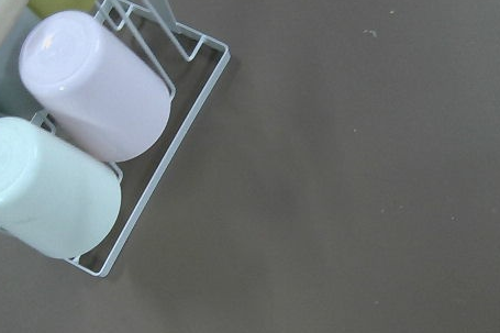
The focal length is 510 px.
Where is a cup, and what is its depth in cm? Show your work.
Location: (110, 101)
Edge pixels: (33, 29), (152, 143)
Apparent size = √((152 - 33)² + (143 - 29)²) = 165 px
Real size ≈ 10.0 cm
Distance = focal length × real size / apparent size = 510 × 10.0 / 165 = 30.9 cm
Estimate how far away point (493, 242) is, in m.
0.401
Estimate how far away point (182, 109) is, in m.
0.451
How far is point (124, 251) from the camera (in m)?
0.432
